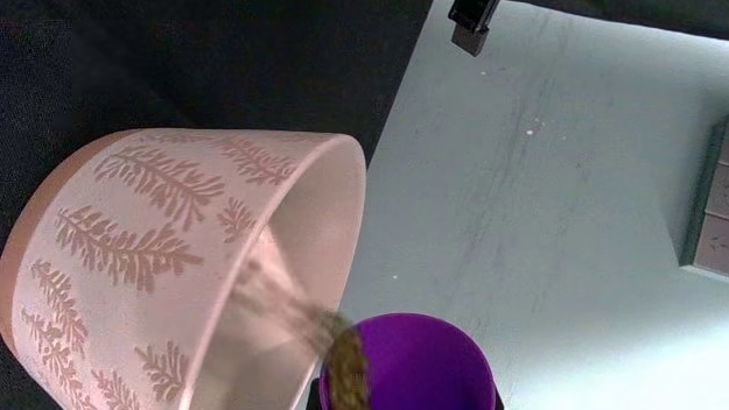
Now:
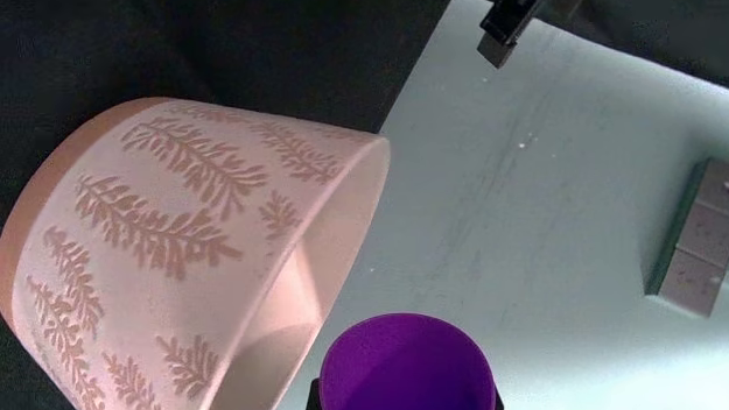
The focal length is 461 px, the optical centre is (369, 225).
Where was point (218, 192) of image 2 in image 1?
[180, 206]
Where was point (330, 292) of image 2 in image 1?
[331, 297]
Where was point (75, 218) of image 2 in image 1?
[56, 249]
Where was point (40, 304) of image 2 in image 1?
[35, 333]
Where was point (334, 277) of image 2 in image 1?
[333, 282]
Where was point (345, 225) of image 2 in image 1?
[336, 229]
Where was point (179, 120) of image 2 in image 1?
[146, 147]
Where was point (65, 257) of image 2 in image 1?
[51, 287]
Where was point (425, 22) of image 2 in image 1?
[408, 25]
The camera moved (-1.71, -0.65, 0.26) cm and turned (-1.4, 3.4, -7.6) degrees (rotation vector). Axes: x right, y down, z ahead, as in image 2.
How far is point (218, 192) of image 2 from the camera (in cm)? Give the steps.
Match in image 1: (180, 206)
Lens distortion: small
With the camera's turn undone = (180, 206) rotated by (1.4, -3.4, 7.6) degrees = (152, 167)
Parallax in x = 152 - 218 = -66 px
Pixels from centre = 152 - 369 = -217 px
Depth = (focal length · move right - pixels from centre · move ahead) / parallax = (461 · (-1.71) - (-217) · 0.26) / (-66) = (-788.31 - (-56.42)) / (-66) = -731.89 / (-66) = 11.1 cm
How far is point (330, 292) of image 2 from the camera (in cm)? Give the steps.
Match in image 1: (331, 297)
Lens distortion: small
With the camera's turn undone = (331, 297) rotated by (1.4, -3.4, 7.6) degrees = (295, 279)
Parallax in x = 295 - 330 = -35 px
Pixels from centre = 295 - 369 = -74 px
Depth = (focal length · move right - pixels from centre · move ahead) / parallax = (461 · (-1.71) - (-74) · 0.26) / (-35) = (-788.31 - (-19.24)) / (-35) = -769.07 / (-35) = 22.0 cm
